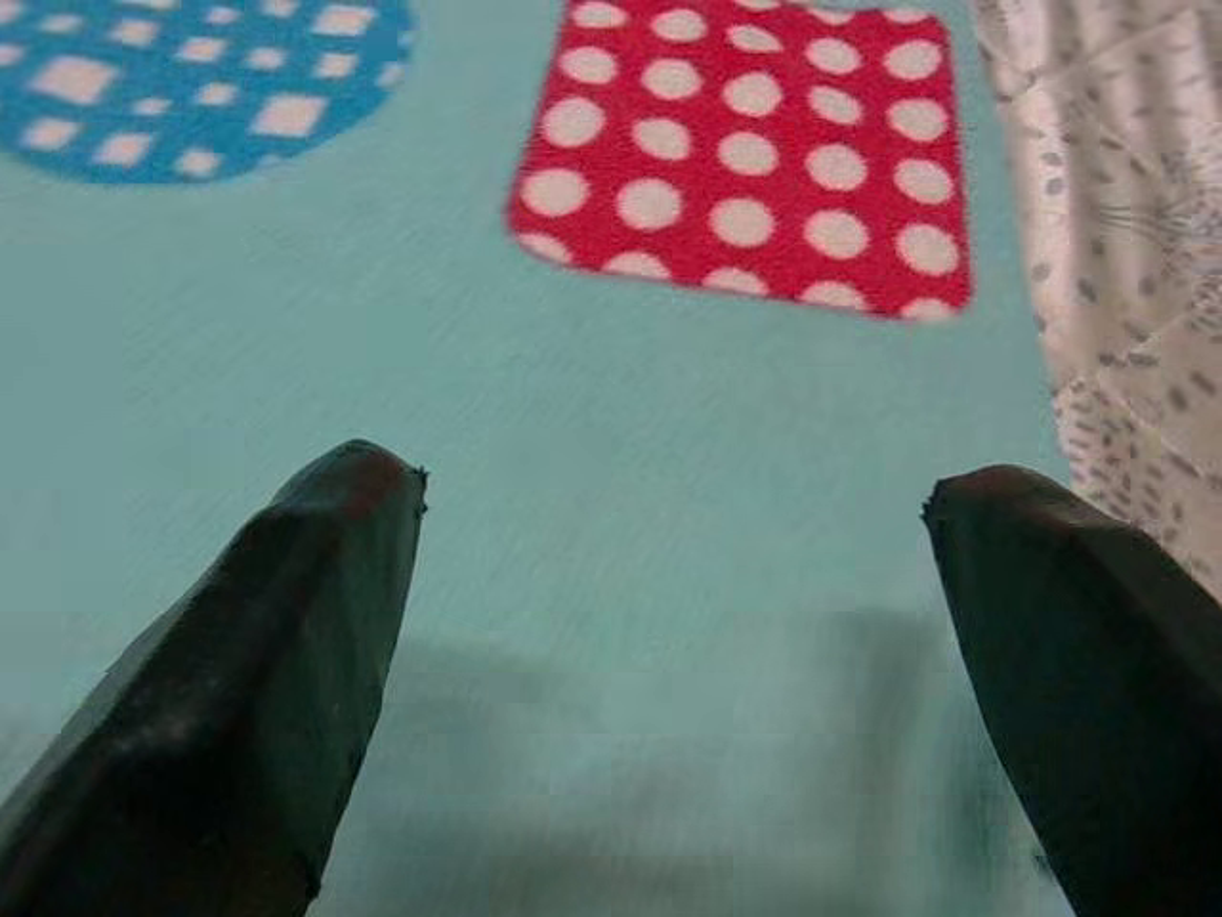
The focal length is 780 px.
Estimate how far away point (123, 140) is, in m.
0.218
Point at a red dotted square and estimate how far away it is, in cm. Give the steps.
Pixel: (755, 153)
Endpoints: (530, 138), (959, 168)
Size in pixels = √((959 − 530)² + (168 − 138)²) = 430 px
Real size ≈ 13.5 cm
Distance = focal length × real size ÷ size in pixels = 780 × 13.5 ÷ 430 = 24.5 cm
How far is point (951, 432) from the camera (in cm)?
19.4
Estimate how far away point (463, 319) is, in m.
0.197
